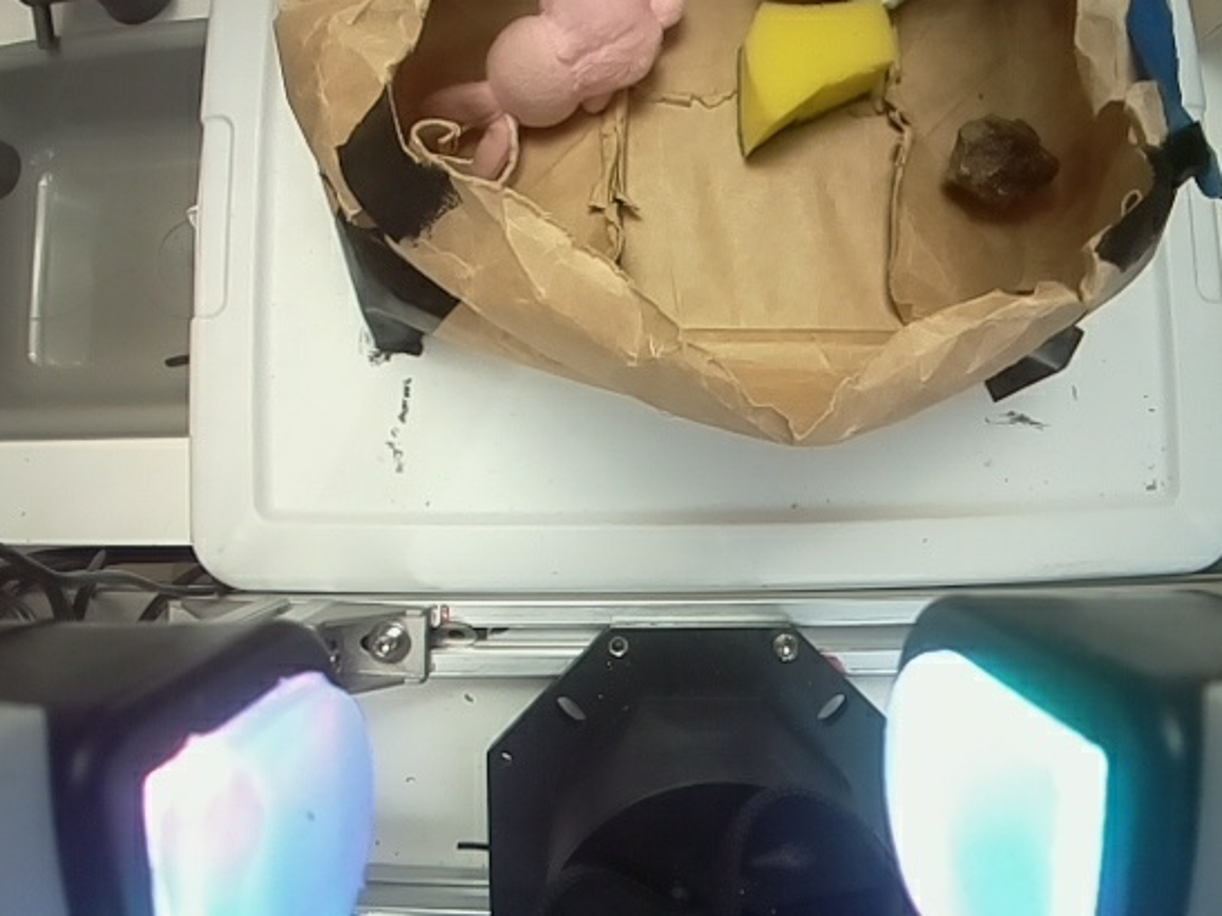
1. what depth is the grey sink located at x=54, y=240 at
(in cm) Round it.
About 39 cm from the camera.
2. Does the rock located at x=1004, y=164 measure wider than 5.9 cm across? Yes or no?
no
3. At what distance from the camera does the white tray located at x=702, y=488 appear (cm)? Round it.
Depth: 28 cm.
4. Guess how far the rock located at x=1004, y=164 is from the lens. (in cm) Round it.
I'd say 26 cm.
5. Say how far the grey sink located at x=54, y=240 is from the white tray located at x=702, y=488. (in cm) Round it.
It comes to 38 cm.
